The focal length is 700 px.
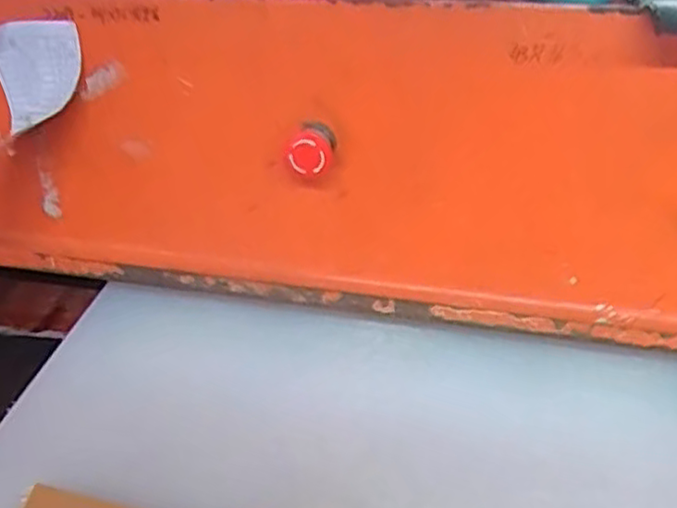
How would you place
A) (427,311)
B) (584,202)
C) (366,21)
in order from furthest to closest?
(427,311)
(584,202)
(366,21)

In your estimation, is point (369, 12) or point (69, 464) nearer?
point (369, 12)

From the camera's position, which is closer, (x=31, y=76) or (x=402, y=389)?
(x=31, y=76)

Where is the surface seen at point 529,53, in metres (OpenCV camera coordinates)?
(0.137, -0.144, 0.505)

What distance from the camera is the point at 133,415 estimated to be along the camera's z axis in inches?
24.72

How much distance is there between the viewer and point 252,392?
643 millimetres

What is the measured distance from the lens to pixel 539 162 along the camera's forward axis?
55.2cm

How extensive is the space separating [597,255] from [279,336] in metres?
0.282

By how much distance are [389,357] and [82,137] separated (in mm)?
337

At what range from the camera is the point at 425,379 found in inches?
25.26

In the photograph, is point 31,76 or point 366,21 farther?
point 31,76

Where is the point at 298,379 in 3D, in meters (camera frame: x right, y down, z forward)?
(-0.037, 0.116, 0.649)

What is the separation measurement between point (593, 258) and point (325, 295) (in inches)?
8.98

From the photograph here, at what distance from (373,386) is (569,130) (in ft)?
0.923

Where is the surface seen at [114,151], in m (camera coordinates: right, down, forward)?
(-0.198, -0.091, 0.621)

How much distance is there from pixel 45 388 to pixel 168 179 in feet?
0.712

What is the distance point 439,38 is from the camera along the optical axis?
51.0 cm

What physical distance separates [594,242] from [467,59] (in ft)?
0.589

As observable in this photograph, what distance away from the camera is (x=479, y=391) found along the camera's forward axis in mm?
630

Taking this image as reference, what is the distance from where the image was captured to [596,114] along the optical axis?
519 millimetres

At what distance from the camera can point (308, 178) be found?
56.3 cm

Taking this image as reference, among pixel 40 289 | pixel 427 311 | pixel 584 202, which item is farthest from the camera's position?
pixel 40 289

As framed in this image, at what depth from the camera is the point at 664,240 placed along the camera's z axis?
55.0cm
